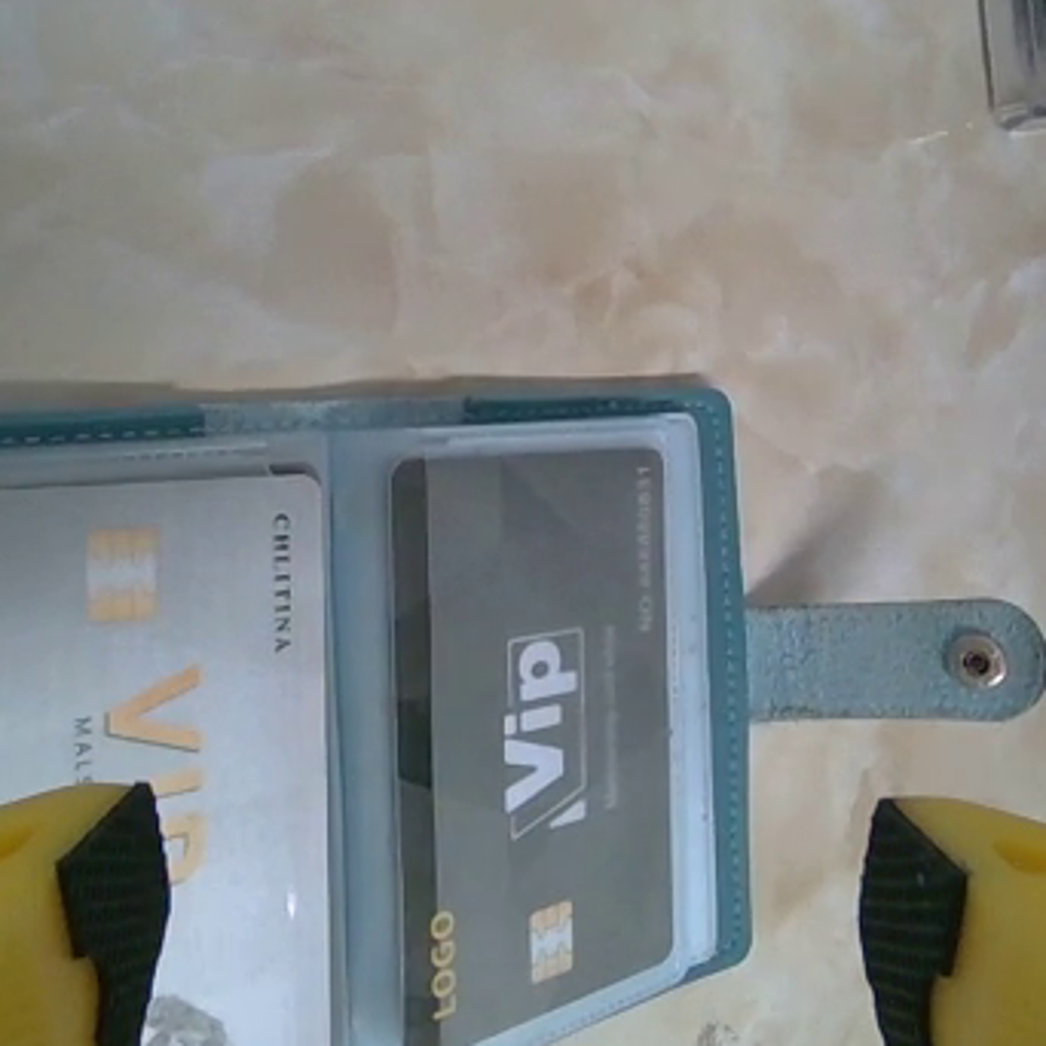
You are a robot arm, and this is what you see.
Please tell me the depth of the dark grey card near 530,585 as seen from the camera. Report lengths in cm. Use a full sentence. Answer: The distance between the lens and the dark grey card near 530,585 is 18.2 cm.
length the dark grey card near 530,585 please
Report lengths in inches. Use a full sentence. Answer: Taking its longest dimension, the dark grey card near 530,585 measures about 3.4 in.
